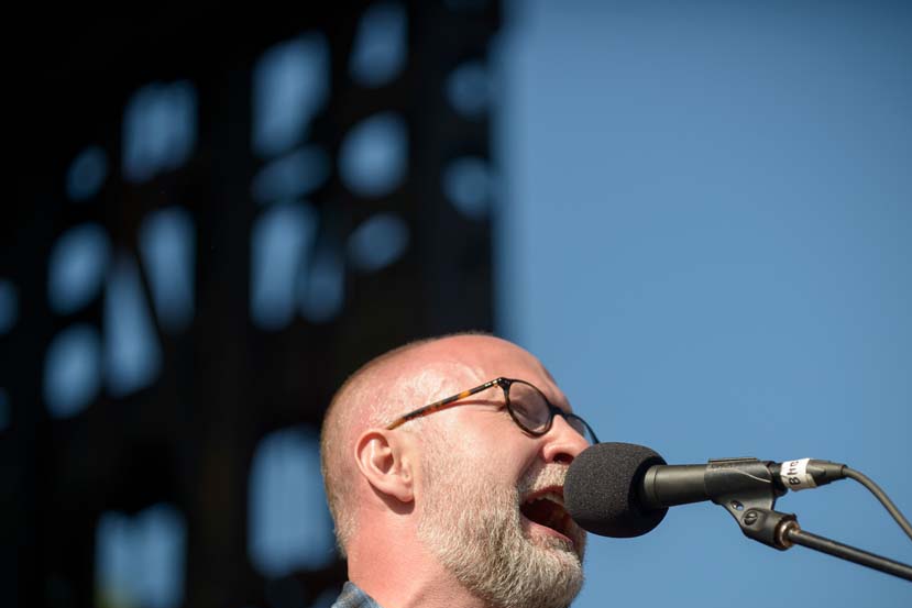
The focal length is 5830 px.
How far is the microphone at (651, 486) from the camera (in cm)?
362.0
